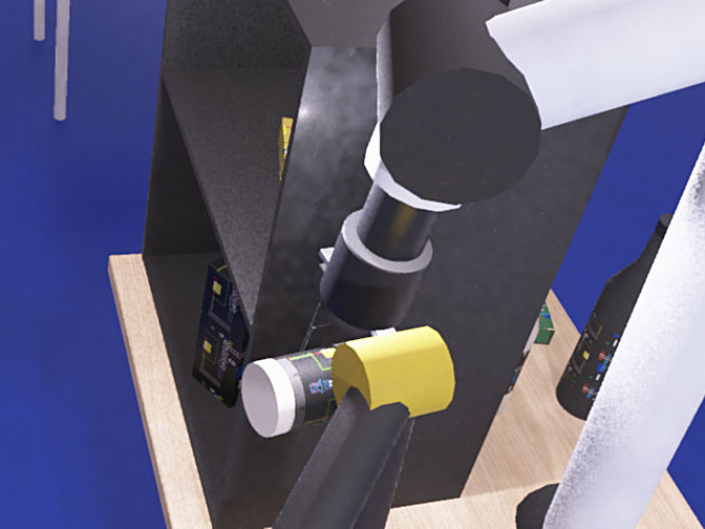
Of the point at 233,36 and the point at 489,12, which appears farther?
the point at 233,36

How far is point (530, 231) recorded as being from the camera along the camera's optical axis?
95.9 cm

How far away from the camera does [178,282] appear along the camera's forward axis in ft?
4.586

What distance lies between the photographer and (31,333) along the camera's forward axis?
2.139 meters

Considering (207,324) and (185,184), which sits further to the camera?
(185,184)

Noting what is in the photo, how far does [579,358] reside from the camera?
133.3 centimetres

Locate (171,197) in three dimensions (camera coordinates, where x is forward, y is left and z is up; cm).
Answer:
(137.0, 23.1, 8.5)

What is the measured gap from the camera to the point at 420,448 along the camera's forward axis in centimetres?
114.0

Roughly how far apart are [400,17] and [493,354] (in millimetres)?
447

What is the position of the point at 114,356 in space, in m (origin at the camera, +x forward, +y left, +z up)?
(2.137, 0.472, -0.182)

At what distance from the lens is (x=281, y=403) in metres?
0.850

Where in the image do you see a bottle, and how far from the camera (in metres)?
[290, 392], 0.855 metres

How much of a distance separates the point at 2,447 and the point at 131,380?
28.1cm

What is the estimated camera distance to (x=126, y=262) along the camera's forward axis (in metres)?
1.420

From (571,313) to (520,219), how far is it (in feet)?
5.341

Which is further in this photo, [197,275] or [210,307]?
[197,275]

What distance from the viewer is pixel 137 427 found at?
2014 mm

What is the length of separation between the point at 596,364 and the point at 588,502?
37.1 cm
